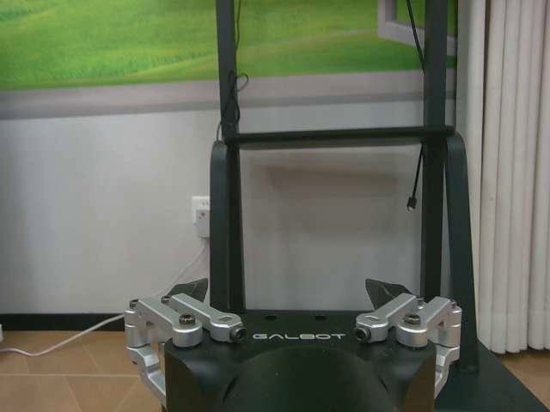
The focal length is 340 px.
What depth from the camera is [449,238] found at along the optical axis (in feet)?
2.349

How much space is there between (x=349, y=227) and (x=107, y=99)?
83.0 centimetres

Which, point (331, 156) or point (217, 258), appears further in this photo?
point (331, 156)

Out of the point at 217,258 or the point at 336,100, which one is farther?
the point at 336,100

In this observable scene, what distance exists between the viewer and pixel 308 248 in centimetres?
104.0

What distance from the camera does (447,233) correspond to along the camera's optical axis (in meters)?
0.873

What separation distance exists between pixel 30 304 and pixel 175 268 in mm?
516

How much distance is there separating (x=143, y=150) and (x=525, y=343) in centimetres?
118.9

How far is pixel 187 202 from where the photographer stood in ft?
3.410

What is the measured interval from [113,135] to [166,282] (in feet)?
1.602

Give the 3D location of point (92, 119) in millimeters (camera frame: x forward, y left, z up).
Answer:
(1024, 546, 274)

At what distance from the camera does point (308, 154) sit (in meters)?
1.004

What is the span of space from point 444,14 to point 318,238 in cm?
66.3

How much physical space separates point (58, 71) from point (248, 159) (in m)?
0.636

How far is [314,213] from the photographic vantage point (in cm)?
102.5

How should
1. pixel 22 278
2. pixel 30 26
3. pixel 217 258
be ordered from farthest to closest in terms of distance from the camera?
pixel 22 278 → pixel 30 26 → pixel 217 258

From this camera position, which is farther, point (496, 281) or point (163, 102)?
point (163, 102)

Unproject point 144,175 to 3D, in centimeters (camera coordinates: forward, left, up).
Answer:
(103.7, 38.8, 10.3)

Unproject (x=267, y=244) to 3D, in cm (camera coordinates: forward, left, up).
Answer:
(104.5, 0.9, -11.0)

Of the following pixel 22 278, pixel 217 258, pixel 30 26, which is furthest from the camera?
pixel 22 278

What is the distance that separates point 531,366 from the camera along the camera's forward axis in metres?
0.851

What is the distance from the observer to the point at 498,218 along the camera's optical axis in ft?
2.753

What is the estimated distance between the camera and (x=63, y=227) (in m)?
1.072
